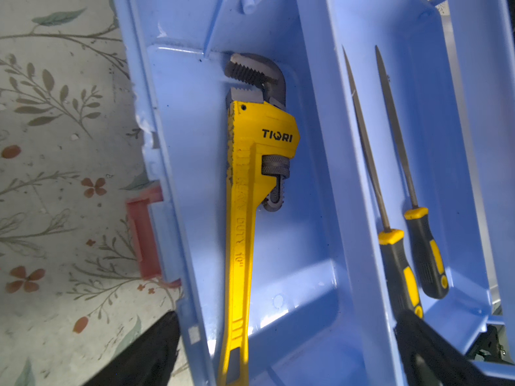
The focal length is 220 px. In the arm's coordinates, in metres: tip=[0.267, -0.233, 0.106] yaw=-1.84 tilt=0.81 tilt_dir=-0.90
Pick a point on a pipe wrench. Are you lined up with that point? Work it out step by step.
Pipe wrench: pixel (245, 218)
Going straight down, the gripper lands at: (226, 286)
Gap right in the picture ~ 0.012 m
Gap up in the picture ~ 0.047 m
Picture right, in the arm's axes = (cos(yaw), sin(yaw)) = (cos(-1.84), sin(-1.84)) = (-0.266, -0.964)
Picture up, in the arm's axes = (-sin(yaw), cos(yaw)) = (0.964, -0.266)
Move = gap right * picture right + gap up * picture up = 0.012 * (-0.266, -0.964) + 0.047 * (0.964, -0.266) = (0.042, -0.024) m
Goal = tip + move = (0.267, -0.233) + (0.042, -0.024) = (0.309, -0.257) m
Distance to move = sqrt(0.042**2 + (-0.024)**2) = 0.048 m
Lined up (within 0.02 m)? 0.048 >= 0.02, so no
